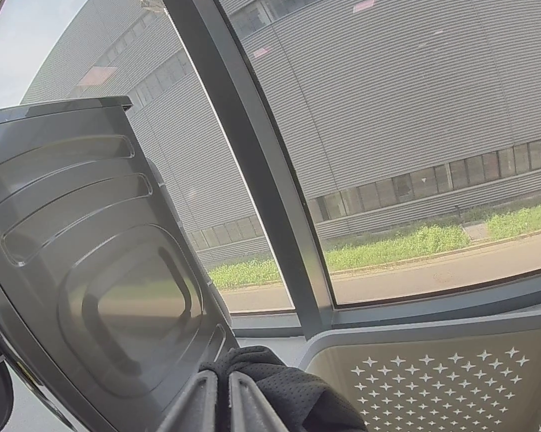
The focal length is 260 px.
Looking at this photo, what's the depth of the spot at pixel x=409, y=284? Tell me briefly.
Maybe 71.4 centimeters.
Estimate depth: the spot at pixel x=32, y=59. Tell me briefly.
About 76.9 centimeters.
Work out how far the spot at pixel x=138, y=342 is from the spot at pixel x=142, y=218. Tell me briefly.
About 22.2 centimeters apart.
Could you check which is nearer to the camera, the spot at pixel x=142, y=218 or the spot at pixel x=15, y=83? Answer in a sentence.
That would be the spot at pixel x=142, y=218.
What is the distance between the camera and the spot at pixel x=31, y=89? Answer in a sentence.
The depth is 83.9 centimeters.
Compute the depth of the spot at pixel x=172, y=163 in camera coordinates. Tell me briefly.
Maybe 77.1 centimeters.
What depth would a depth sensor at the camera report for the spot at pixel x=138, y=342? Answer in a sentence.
It's 35.6 centimeters away.
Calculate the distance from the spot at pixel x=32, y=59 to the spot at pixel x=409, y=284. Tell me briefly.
roughly 173.6 centimeters
